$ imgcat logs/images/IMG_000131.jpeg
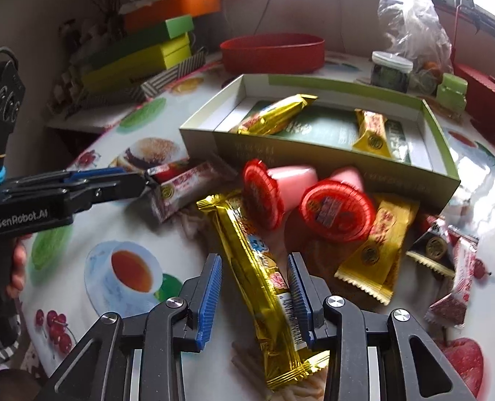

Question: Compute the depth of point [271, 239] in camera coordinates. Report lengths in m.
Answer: 0.150

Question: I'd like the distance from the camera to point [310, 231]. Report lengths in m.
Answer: 0.149

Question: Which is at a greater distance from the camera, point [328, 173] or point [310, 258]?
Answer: point [328, 173]

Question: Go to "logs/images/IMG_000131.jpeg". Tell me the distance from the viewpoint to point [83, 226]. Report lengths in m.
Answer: 0.185

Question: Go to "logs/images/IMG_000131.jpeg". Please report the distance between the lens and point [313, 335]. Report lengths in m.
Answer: 0.065

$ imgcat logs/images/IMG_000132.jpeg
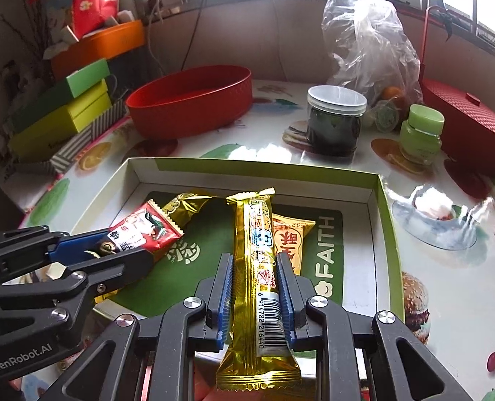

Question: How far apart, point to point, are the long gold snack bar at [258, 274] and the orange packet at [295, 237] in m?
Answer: 0.047

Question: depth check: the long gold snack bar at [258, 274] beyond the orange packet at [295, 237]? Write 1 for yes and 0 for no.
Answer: 0

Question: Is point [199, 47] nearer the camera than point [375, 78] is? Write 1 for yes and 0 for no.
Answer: 0

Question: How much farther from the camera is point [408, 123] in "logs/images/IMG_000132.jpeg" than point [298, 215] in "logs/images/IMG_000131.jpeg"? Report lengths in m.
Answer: 0.053

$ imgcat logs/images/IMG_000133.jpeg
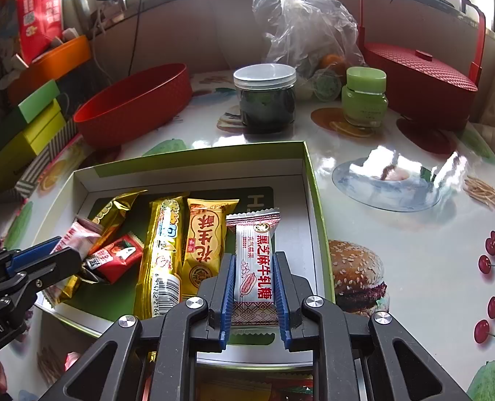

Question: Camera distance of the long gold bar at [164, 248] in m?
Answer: 0.122

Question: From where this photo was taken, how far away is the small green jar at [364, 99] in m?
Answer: 0.206

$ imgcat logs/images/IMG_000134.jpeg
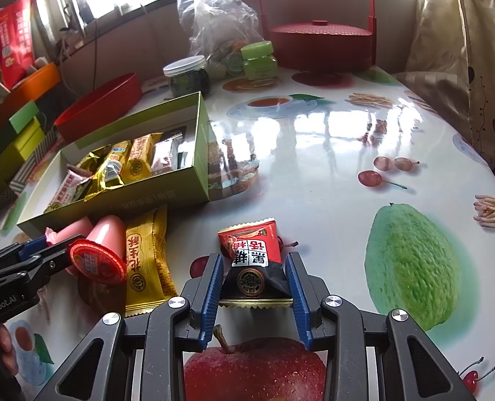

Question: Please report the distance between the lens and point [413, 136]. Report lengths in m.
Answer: 0.182

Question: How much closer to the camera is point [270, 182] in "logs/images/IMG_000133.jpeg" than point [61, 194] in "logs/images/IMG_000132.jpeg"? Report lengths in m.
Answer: 0.059

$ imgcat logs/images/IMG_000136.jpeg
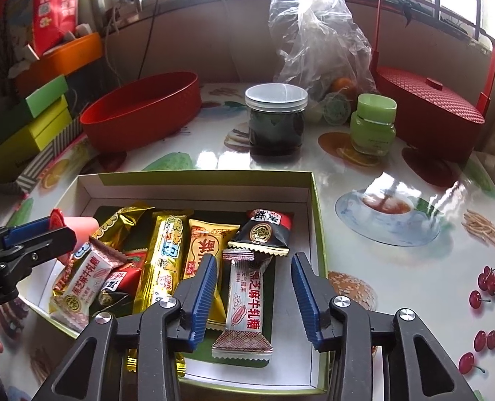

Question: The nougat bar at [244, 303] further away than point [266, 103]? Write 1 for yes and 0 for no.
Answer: 0

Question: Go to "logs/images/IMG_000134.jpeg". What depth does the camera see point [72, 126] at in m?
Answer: 0.308

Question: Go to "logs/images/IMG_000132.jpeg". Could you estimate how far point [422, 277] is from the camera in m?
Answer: 0.128

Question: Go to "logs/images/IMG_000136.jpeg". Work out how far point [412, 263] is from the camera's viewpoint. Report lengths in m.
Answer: 0.138

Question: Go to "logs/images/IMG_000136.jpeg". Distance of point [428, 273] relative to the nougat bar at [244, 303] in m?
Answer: 0.148

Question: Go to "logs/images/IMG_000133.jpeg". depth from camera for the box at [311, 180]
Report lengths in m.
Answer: 0.142

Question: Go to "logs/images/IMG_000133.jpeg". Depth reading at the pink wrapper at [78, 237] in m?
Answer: 0.127

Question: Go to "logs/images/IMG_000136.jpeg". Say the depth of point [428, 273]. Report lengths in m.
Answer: 0.129

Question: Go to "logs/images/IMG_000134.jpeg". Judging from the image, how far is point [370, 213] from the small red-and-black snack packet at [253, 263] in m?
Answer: 0.090

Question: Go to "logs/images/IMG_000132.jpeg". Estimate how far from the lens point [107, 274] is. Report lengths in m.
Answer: 0.093

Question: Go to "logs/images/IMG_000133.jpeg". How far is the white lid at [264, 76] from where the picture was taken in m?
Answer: 0.209

